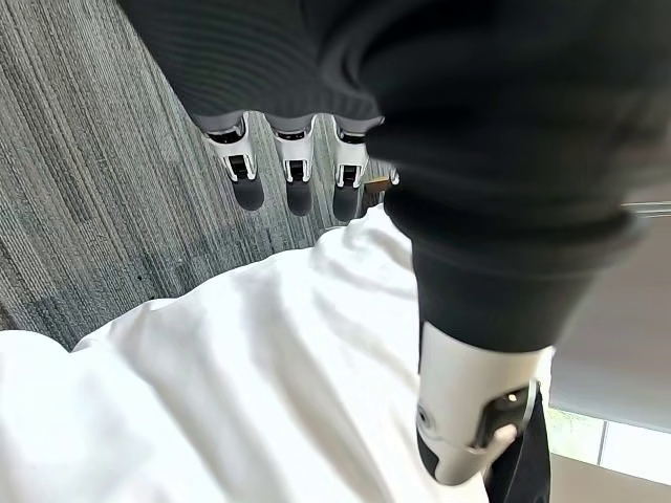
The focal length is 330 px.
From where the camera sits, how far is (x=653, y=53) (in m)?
0.04

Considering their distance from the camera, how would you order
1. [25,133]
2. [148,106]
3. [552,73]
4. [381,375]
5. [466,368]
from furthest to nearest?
[148,106] → [25,133] → [381,375] → [466,368] → [552,73]

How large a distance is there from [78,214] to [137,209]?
8.5 centimetres

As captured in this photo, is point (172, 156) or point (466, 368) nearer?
point (466, 368)

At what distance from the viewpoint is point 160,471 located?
15.1 centimetres

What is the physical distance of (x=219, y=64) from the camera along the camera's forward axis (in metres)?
0.07

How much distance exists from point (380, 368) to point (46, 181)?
1.917 feet

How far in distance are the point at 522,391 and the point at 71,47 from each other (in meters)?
0.71

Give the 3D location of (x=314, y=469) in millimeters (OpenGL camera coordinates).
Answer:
(-13, -93, -153)

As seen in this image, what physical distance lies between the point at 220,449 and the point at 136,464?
3.6 cm

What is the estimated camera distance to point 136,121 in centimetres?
56.1

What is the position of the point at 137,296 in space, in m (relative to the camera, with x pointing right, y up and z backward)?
(-0.379, -0.048, -0.611)

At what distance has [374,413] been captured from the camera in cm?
18.3

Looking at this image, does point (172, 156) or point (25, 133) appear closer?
point (25, 133)

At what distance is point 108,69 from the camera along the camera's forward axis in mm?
524

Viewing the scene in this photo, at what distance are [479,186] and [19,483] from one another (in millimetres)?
195

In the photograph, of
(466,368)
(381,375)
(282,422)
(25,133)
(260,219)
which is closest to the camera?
(466,368)

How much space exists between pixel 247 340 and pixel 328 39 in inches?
8.33

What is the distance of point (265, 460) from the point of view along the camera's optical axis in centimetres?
15.9

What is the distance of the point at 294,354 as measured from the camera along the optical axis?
0.718 feet

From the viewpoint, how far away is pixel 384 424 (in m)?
0.18

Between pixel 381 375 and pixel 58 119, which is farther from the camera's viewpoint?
pixel 58 119

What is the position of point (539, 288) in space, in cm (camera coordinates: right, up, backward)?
(3.1, -0.3, -5.1)
